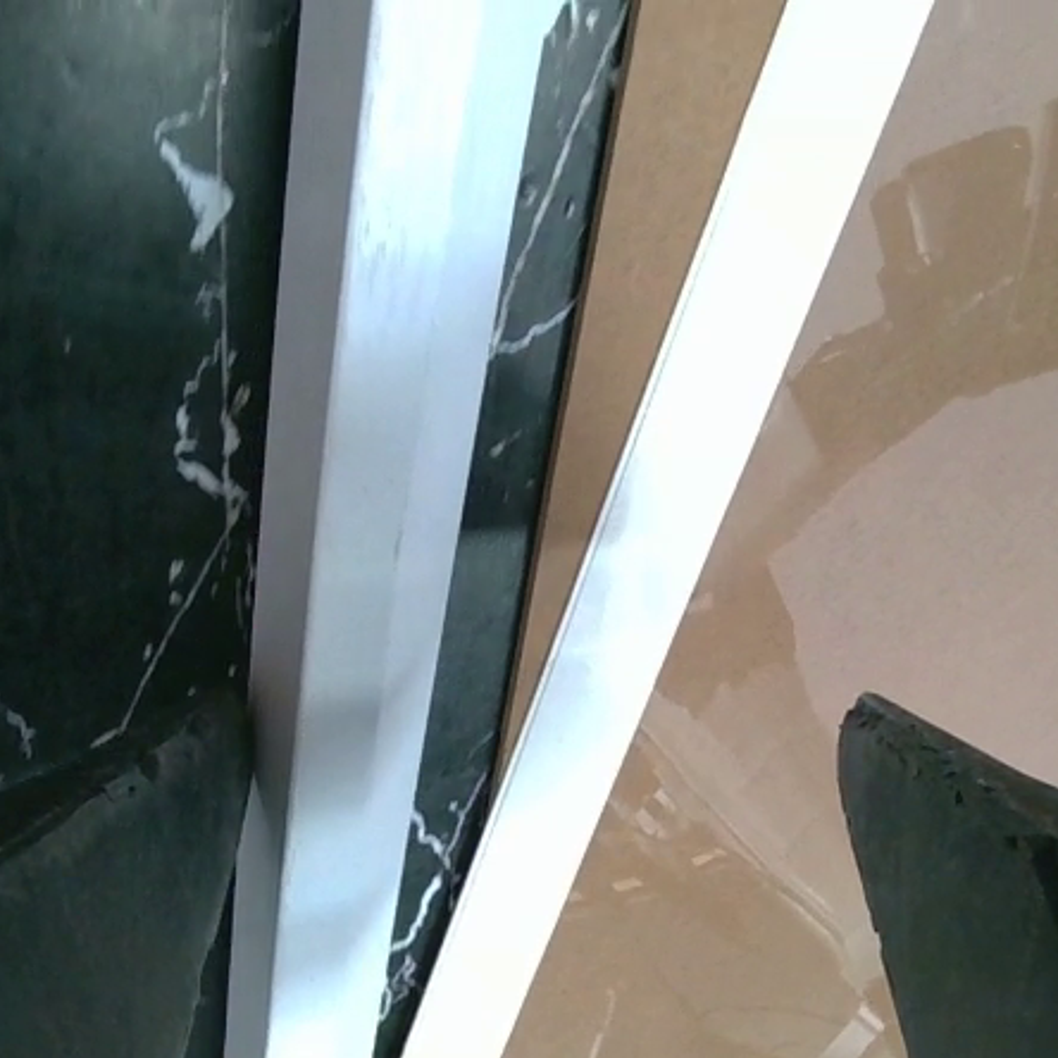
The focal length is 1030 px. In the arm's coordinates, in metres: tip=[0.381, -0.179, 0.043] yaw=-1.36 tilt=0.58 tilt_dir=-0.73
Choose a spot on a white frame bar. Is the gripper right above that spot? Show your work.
White frame bar: at (839, 58)
Where the gripper would land: (473, 623)
Error right in the picture ≈ 0.058 m
Error up in the picture ≈ 0.081 m
Picture right, in the arm's axes = (cos(yaw), sin(yaw)) = (cos(-1.36), sin(-1.36)) = (0.209, -0.978)
Picture up, in the arm's axes = (-sin(yaw), cos(yaw)) = (0.978, 0.209)
Move = error right · picture right + error up · picture up = 0.058 · (0.209, -0.978) + 0.081 · (0.978, 0.209) = (0.091, -0.040) m
New position = tip + move = (0.381, -0.179) + (0.091, -0.040) = (0.472, -0.219) m
Length of the move = √(0.091² + (-0.040)²) = 0.099 m
Lined up (within 0.02 m)? 0.099 ≥ 0.02, so no
